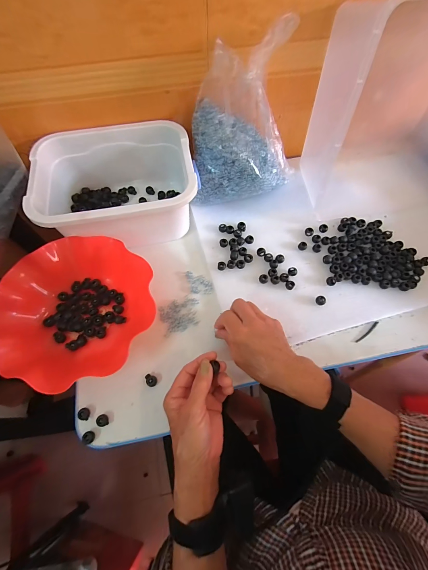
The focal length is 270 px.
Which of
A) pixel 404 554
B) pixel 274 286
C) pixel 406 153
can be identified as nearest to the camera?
pixel 404 554

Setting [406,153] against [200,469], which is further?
[406,153]

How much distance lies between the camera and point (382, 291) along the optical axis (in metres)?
0.448

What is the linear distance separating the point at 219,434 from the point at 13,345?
0.318 meters

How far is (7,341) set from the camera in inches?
15.15

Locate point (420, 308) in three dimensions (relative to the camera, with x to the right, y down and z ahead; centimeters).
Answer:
(34.2, 3.9, 44.1)

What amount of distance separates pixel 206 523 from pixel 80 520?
79.7 cm

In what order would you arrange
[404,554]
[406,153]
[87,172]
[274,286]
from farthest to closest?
[406,153], [87,172], [274,286], [404,554]

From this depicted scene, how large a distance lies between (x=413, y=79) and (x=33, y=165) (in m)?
0.678

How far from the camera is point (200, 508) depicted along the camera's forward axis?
0.294m

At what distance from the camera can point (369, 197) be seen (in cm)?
54.3

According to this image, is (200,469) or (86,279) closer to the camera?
(200,469)

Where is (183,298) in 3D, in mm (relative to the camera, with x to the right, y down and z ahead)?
(-50, 23, 447)

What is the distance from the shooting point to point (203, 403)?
31.6 centimetres

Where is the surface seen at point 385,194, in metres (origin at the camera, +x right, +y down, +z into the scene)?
(0.351, -0.186, 0.546)

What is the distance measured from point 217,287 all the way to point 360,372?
0.700 m

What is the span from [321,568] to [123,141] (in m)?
0.645

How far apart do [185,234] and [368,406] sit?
383mm

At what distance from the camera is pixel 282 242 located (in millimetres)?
488

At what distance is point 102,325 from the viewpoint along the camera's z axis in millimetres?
421

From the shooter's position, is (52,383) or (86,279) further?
(86,279)

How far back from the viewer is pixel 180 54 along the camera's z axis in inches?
15.51

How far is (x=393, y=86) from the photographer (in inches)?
19.20
